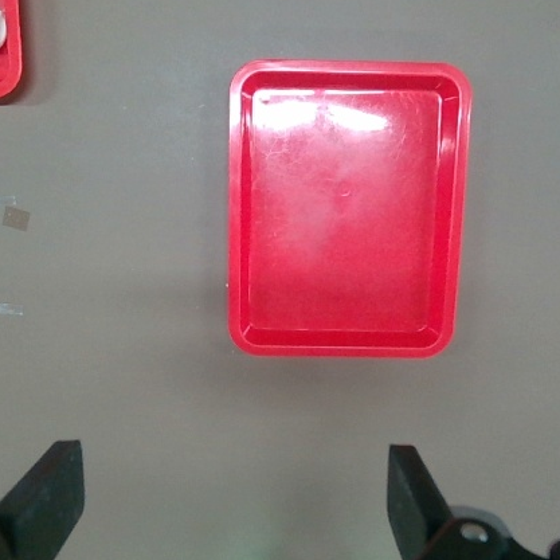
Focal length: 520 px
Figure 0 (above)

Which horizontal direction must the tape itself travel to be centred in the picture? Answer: Right
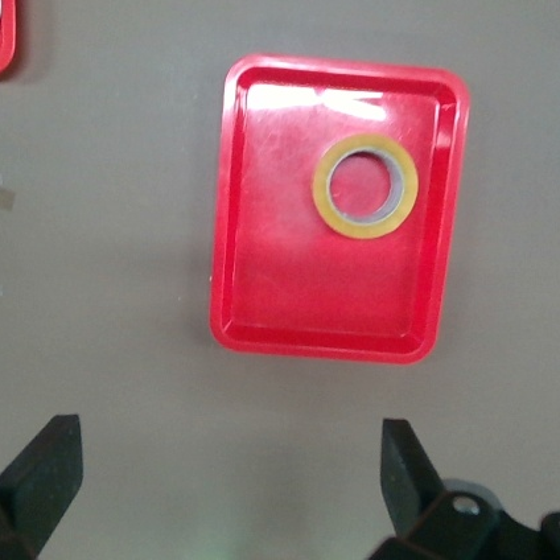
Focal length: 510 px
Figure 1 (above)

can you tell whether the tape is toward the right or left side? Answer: Right
